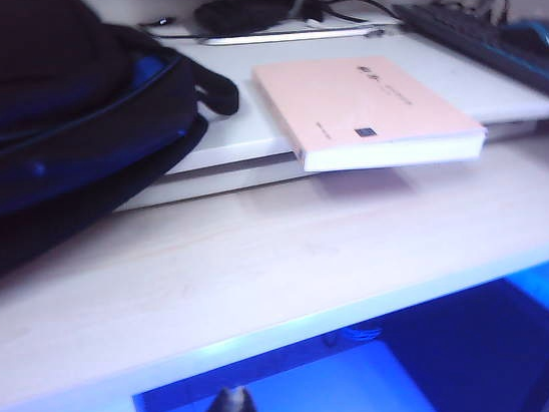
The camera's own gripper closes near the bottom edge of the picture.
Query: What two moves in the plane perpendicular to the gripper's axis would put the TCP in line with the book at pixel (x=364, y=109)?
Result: You'd move 80 mm to the right and 32 mm down.
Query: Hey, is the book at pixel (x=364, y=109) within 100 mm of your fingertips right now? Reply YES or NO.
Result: NO
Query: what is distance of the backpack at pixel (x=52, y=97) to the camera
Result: I'd estimate 278 mm.
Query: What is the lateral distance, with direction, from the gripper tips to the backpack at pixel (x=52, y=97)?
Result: Best guess: 132 mm to the left.
